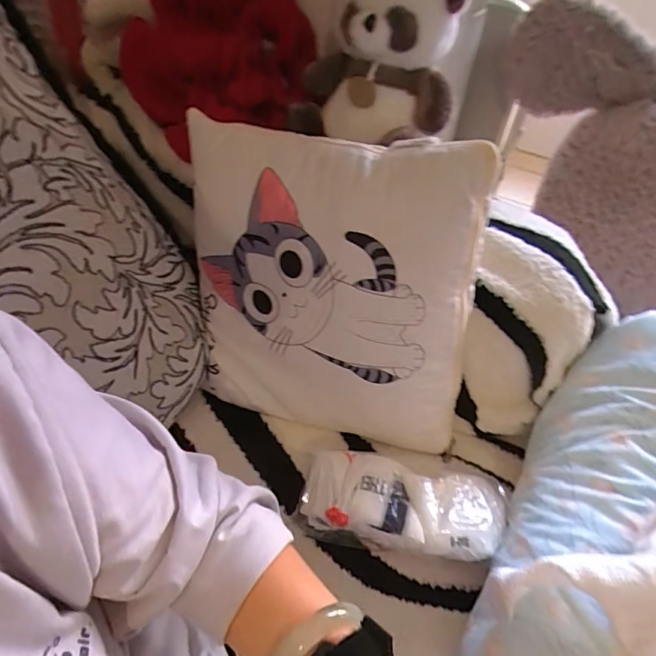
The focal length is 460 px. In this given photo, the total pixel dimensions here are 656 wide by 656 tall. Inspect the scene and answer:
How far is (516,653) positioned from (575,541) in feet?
0.344

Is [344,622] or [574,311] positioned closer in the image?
[344,622]

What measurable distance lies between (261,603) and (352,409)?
10.78 inches

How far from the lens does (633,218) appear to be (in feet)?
2.138

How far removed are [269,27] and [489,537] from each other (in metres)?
0.656

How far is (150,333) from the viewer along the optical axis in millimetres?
527

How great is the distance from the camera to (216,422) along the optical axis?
0.586 meters

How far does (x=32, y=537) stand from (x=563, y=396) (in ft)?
1.663

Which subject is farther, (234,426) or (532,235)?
(234,426)

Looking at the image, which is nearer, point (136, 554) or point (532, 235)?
point (136, 554)

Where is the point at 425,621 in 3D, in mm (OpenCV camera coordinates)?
(95, 285, 443)

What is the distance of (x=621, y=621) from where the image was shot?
1.129 feet

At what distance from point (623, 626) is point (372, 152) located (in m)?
0.441

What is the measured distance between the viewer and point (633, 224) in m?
0.655

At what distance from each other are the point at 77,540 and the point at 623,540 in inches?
16.91

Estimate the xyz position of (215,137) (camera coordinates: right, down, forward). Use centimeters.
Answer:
(-13.2, -22.4, 54.3)

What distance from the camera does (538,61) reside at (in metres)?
0.681

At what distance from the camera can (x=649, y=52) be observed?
0.621 meters

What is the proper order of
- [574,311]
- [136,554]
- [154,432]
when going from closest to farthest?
[136,554] → [154,432] → [574,311]

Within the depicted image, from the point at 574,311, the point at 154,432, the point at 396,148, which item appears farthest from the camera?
the point at 574,311

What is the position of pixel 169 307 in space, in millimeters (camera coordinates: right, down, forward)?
(-189, -24, 552)

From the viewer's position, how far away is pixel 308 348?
20.22 inches

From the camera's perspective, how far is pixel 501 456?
56.1 cm
